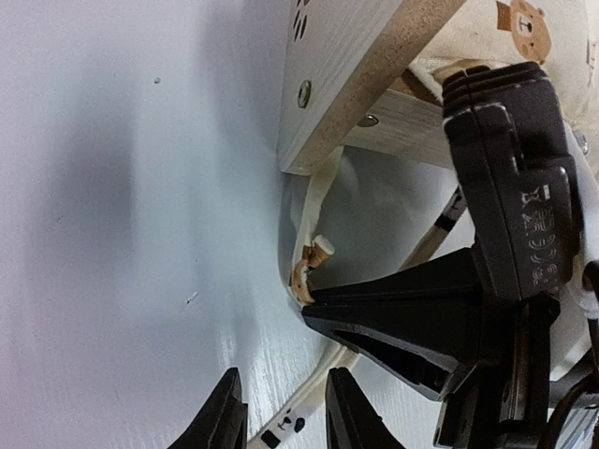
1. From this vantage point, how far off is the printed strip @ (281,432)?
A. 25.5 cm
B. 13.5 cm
B
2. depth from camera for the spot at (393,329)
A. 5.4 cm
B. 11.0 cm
B
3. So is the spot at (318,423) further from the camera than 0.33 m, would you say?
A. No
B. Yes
A
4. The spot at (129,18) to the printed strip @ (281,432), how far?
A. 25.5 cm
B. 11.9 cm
A
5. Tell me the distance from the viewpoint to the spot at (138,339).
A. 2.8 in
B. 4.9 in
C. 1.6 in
B
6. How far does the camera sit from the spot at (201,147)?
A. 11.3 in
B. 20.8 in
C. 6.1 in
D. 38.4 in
C
